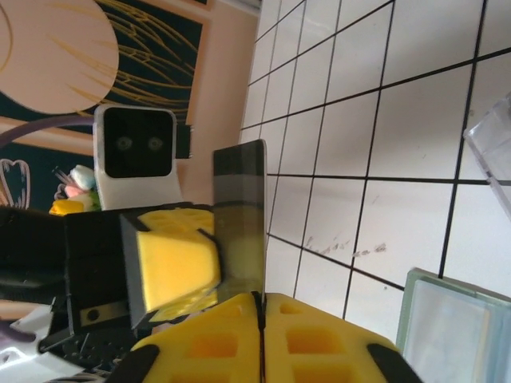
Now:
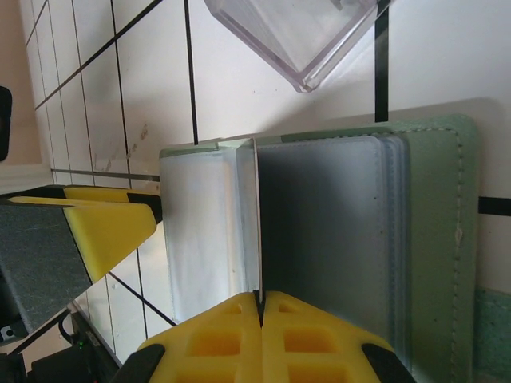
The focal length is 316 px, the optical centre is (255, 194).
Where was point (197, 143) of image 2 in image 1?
[442, 277]
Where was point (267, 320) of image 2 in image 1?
on the gripper
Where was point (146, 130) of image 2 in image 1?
[384, 248]
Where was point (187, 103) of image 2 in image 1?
[437, 250]
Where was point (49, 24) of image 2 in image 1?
[283, 131]
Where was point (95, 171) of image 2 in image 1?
[305, 248]
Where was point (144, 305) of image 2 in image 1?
hidden
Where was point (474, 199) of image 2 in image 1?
out of view
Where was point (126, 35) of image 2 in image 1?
[380, 182]
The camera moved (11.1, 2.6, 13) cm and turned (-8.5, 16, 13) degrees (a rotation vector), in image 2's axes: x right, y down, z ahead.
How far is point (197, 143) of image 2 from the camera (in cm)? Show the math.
Match in image 1: (442, 277)
Lens distortion: small
Without the rotation = (442, 277) rotated by (8.5, -16, -13) degrees = (342, 193)
Shift in x = 342 - 197 = 145 px
Pixels from centre = 342 - 255 = 87 px
Depth = (focal length · move right - pixels from centre · move ahead) / shift = (316 · 11.1 - 87 · 13) / 145 = (3507.6 - 1131) / 145 = 2376.6 / 145 = 16.4 cm
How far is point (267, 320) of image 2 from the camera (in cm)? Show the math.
Match in image 1: it moves with the camera, so can't triangulate
Depth by eye ≈ 7.2 cm
